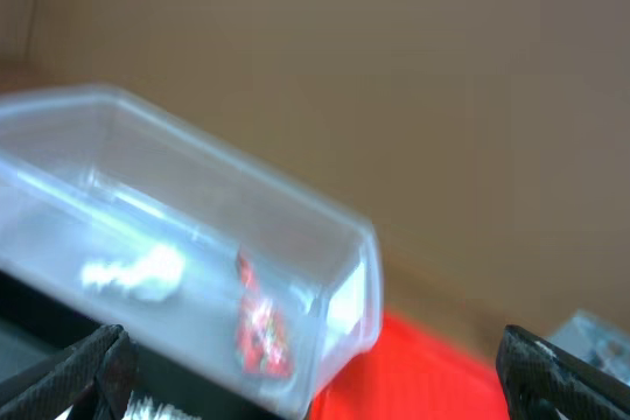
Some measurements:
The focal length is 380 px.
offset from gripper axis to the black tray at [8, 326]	Left 20.4 centimeters and down 10.6 centimeters.
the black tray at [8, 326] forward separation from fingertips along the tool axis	11.8 centimeters.
